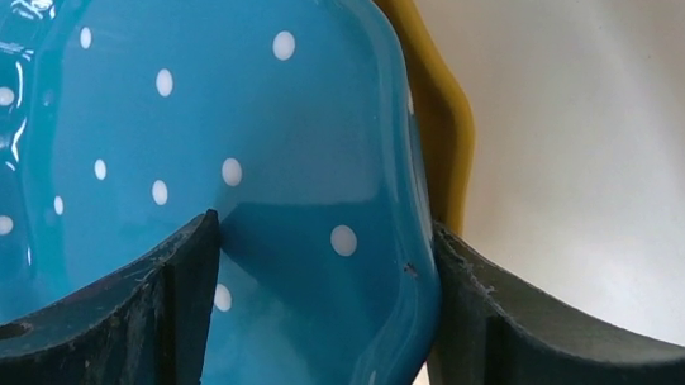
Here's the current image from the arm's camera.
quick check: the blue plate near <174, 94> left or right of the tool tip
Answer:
Left.
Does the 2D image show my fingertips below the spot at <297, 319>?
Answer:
No.
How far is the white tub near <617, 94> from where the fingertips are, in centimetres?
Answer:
Roughly 8.4 cm.
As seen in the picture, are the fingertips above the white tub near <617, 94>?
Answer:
No.
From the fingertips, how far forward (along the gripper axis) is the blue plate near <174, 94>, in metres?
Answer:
Roughly 0.028 m.
